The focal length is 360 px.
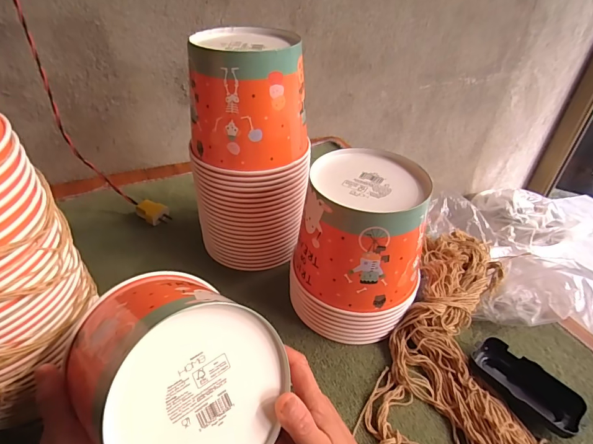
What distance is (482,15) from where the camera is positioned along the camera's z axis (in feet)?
3.026

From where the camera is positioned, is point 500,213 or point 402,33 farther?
point 500,213

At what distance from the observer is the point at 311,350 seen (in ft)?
1.440

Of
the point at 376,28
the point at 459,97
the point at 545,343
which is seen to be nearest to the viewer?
the point at 545,343

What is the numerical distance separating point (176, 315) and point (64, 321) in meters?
0.175

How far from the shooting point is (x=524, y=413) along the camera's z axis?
0.379 meters

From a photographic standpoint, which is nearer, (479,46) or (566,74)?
(479,46)

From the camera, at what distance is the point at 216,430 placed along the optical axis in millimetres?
261

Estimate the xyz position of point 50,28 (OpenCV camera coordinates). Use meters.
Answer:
(-0.389, -0.306, 0.575)

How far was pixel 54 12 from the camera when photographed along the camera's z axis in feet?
1.856

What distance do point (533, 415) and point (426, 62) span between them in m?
0.823

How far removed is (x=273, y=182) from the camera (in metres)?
0.461

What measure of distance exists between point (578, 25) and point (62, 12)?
1.328m

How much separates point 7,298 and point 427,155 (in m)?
1.110

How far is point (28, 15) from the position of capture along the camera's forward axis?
0.556 m

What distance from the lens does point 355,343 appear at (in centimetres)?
44.6

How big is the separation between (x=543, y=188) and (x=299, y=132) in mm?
1394

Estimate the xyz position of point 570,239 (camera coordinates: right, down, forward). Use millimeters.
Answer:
(835, 52, 1109)

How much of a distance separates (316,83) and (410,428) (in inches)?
27.69

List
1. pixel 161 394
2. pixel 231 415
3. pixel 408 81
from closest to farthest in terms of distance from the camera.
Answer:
pixel 161 394, pixel 231 415, pixel 408 81

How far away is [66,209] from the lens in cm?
61.7

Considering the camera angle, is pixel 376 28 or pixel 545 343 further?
pixel 376 28

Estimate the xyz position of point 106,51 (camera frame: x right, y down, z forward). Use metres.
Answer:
(-0.326, -0.292, 0.623)
